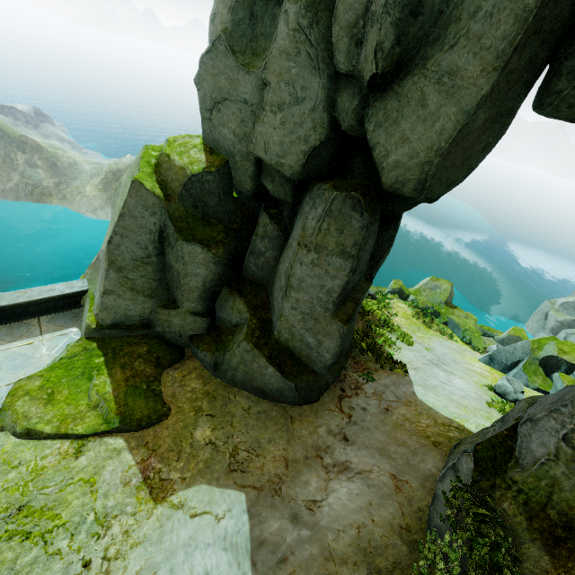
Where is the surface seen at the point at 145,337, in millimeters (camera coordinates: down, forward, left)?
(1756, 10125, 5015)

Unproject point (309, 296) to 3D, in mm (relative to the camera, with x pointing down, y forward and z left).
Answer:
(254, 8539, -654)

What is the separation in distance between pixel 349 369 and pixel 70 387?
356 inches

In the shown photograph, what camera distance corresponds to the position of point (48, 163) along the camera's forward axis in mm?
36500

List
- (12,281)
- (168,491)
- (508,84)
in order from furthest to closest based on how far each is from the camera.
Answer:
1. (12,281)
2. (168,491)
3. (508,84)

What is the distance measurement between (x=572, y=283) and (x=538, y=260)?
896 centimetres

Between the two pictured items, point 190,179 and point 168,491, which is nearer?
point 168,491

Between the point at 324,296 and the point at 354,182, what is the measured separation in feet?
10.5

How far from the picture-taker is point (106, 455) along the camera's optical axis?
7.32 metres

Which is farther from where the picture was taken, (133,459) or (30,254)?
(30,254)

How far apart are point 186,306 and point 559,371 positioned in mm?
18098

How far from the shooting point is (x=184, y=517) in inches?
265

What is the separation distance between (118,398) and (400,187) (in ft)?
30.4

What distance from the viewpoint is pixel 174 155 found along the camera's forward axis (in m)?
8.81

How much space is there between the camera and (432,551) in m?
5.02

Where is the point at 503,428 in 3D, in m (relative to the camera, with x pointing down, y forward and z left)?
(2.62, 5.37, -4.03)

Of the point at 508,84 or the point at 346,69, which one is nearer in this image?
the point at 508,84

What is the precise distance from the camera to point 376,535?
5730 millimetres

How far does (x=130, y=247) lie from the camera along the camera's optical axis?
8.94 metres

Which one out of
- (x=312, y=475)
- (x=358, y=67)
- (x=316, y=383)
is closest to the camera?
(x=358, y=67)

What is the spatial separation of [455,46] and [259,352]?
825 centimetres

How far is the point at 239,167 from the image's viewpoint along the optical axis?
920cm

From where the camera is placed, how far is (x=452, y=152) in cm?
563
